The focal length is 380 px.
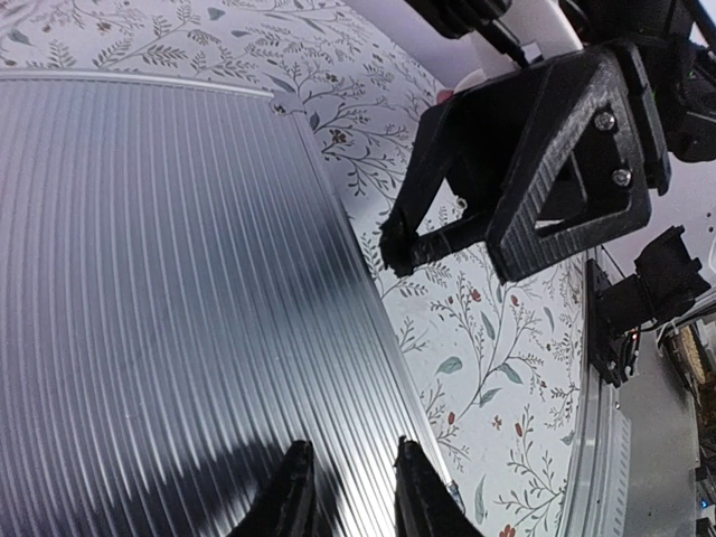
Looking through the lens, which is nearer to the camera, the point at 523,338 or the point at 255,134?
the point at 255,134

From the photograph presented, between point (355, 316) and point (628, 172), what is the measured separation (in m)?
0.109

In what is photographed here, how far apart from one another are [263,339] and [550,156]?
0.322 feet

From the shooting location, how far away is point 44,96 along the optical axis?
0.329 feet

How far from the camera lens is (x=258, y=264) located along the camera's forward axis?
0.121 meters

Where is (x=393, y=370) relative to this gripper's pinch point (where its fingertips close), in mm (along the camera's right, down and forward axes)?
(13, -14, 35)

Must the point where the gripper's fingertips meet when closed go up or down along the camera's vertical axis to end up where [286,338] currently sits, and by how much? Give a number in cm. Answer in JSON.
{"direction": "up", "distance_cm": 2.9}

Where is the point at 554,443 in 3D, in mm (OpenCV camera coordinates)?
(160, 144, 254)

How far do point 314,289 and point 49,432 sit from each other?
9.3cm

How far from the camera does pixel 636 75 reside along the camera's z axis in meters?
0.100

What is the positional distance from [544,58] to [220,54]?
24.7 centimetres

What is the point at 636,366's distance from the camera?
0.417 metres

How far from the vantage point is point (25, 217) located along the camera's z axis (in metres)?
0.082

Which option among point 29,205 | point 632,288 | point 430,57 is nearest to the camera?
point 29,205

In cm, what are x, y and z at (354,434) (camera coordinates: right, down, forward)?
(0.0, 5.2, 10.9)

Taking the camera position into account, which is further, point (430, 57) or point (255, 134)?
point (430, 57)

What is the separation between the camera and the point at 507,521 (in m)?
0.194

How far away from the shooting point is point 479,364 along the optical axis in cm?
25.0

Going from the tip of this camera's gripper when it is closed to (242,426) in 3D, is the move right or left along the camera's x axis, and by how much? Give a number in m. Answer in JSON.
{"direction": "left", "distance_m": 0.030}

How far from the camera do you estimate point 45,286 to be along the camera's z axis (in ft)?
0.258

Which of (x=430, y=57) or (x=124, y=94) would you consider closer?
(x=124, y=94)

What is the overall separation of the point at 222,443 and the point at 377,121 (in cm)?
31.2

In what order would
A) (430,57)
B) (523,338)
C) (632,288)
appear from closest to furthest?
(523,338) → (632,288) → (430,57)

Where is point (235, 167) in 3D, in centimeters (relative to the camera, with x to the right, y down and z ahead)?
(-4.5, -3.6, 13.6)

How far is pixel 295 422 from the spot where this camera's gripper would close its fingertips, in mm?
20

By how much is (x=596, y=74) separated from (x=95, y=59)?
0.287 meters

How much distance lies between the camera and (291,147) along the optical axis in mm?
159
